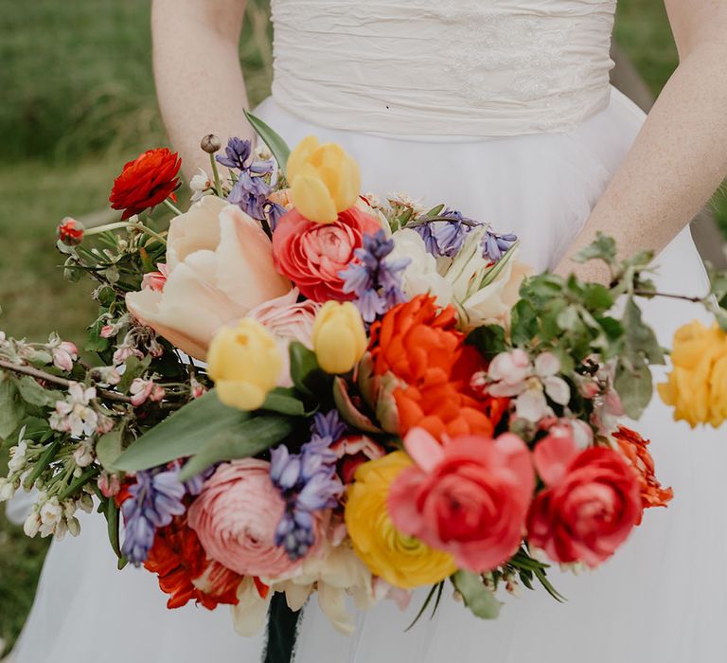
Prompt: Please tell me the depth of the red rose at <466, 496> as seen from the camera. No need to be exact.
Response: Approximately 651 mm

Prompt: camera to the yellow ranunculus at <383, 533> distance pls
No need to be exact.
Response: Approximately 727 mm

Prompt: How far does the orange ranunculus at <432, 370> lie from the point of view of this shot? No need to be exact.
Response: Approximately 739 mm

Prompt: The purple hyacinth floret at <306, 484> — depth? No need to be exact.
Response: Approximately 735 mm

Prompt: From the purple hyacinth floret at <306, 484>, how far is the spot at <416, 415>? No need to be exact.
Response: Approximately 71 mm

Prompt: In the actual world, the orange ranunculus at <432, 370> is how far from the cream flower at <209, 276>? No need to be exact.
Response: Approximately 151 mm

